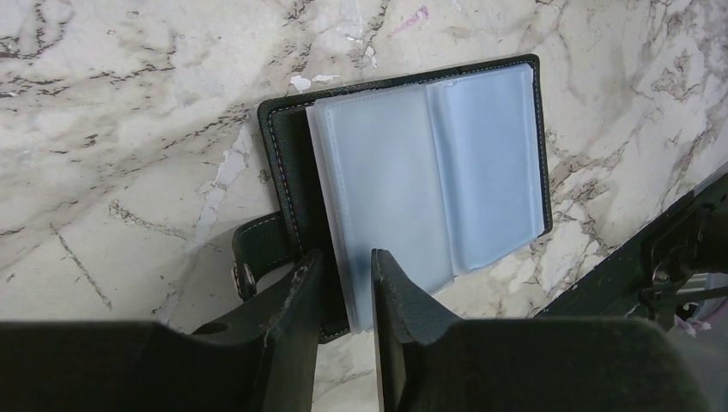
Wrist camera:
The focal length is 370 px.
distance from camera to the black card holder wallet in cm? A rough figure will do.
around 14 centimetres
